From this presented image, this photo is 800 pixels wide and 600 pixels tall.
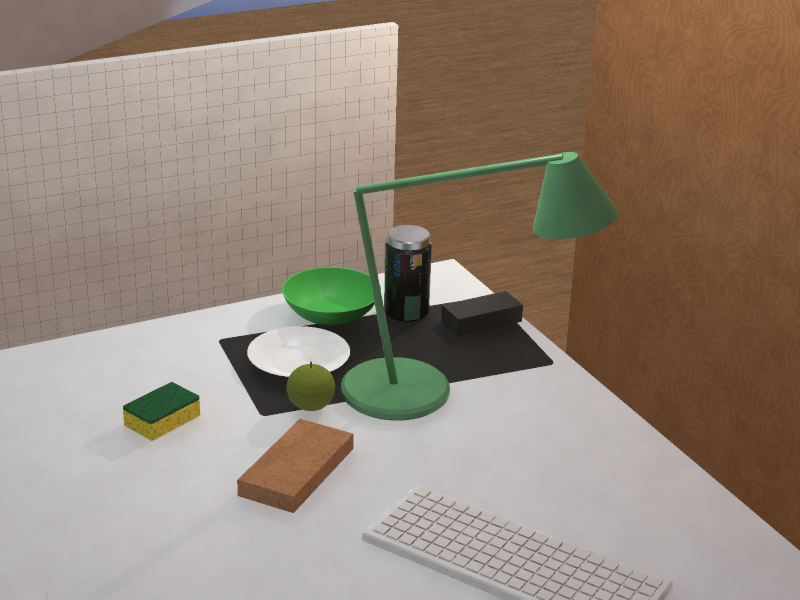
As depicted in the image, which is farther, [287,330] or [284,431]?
[287,330]

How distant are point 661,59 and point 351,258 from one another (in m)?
0.72

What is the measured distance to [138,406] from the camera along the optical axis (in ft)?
6.79

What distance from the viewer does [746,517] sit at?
1.93 m

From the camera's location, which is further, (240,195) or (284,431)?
(240,195)

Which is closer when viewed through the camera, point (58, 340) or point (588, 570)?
point (588, 570)

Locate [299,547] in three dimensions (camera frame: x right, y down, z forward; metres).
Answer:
(-0.124, 0.304, 1.853)

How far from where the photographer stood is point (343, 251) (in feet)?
9.13

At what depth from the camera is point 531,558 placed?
5.965 feet

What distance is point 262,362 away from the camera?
7.310 ft

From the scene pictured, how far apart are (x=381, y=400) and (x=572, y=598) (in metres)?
0.48

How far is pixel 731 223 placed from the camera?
2290mm

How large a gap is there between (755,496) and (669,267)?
15.41 inches

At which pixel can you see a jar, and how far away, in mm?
(407, 273), 2329 mm

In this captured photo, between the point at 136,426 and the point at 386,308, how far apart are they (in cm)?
49.0

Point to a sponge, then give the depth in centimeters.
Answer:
[161, 411], 206.1 centimeters

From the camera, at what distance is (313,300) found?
2.42 m

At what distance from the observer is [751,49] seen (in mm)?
2172

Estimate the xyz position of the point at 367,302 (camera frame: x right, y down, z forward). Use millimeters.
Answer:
(-52, 4, 2392)
